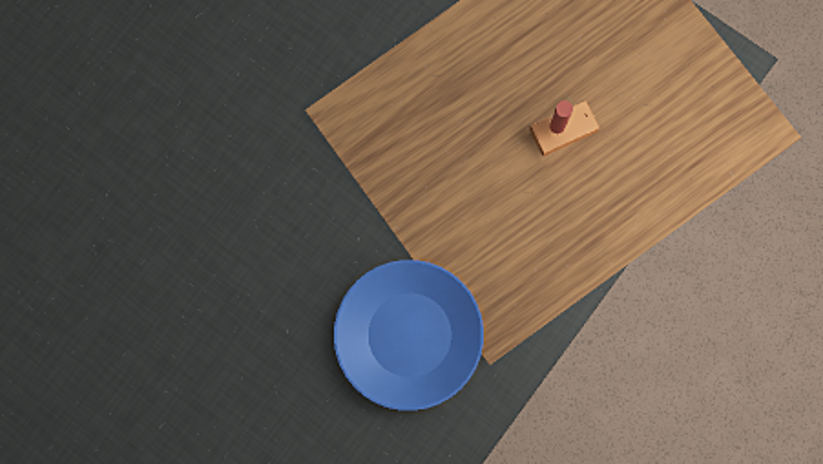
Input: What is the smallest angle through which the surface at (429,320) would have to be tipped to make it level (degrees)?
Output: approx. 0°
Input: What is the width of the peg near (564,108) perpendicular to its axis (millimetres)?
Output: approx. 20 mm
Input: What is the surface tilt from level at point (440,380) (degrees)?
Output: approx. 29°
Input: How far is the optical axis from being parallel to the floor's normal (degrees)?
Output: approx. 10°
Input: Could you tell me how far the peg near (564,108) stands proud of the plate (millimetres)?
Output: approx. 67 mm
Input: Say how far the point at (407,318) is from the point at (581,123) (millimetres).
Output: approx. 334 mm
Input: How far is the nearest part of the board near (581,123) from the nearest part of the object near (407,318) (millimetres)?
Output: approx. 195 mm
